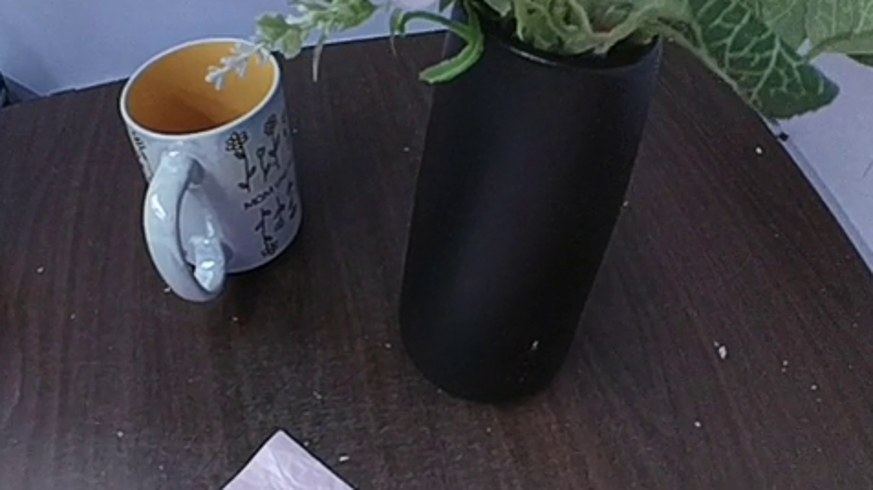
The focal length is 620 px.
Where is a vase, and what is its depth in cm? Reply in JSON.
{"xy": [531, 143], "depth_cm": 19.4}
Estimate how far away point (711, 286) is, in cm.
38.0
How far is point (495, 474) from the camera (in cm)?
30.6
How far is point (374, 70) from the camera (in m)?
0.506
